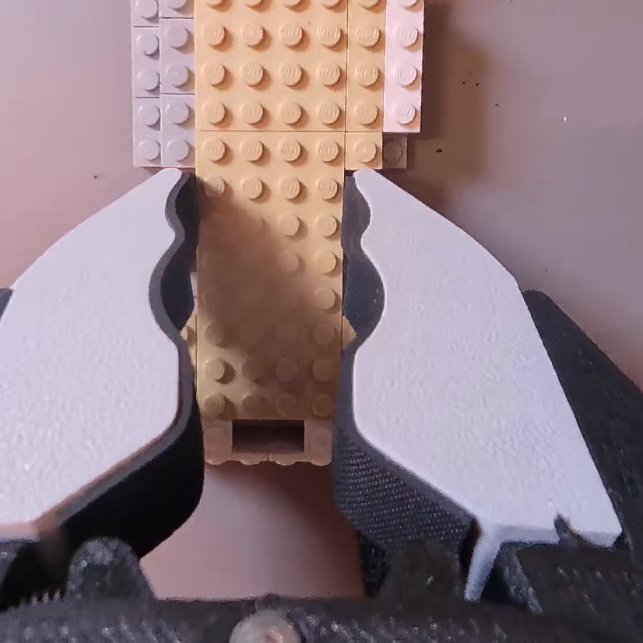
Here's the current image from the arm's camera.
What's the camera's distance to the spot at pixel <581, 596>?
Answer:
about 6.5 cm
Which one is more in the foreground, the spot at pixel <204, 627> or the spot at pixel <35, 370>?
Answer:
the spot at pixel <204, 627>
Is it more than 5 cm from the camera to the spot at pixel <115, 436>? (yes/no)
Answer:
yes
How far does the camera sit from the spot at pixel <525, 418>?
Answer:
about 8.0 cm
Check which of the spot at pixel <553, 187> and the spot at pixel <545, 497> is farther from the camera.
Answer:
the spot at pixel <553, 187>
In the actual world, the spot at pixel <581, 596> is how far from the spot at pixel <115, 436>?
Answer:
about 4.9 cm
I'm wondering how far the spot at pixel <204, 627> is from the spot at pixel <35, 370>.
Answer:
about 4.0 cm
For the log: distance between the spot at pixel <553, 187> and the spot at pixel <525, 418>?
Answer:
about 9.5 cm
